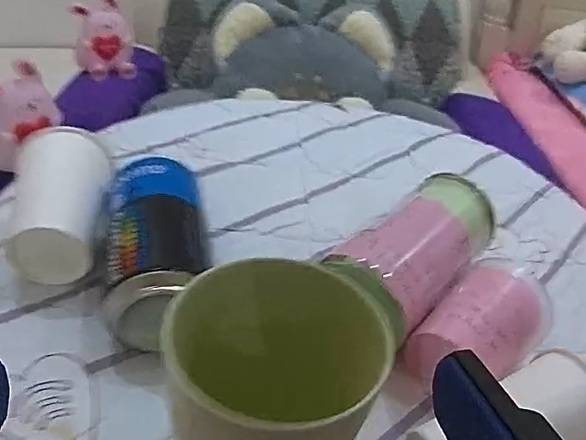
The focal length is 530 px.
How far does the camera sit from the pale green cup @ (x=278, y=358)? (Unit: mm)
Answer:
about 218 mm
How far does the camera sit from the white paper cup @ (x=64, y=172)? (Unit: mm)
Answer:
about 327 mm
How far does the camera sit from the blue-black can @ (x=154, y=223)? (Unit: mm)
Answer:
about 288 mm
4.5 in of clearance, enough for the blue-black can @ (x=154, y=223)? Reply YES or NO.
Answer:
YES
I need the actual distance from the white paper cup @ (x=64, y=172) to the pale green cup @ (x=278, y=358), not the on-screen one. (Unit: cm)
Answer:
about 18.6 cm
